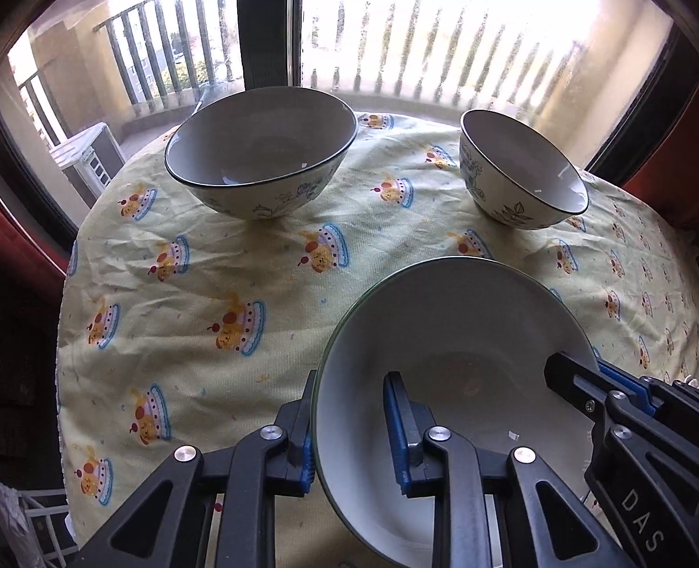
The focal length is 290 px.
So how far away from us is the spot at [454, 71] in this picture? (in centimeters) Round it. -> 141 centimeters.
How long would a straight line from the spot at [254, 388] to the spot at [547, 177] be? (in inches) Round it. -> 12 inches.
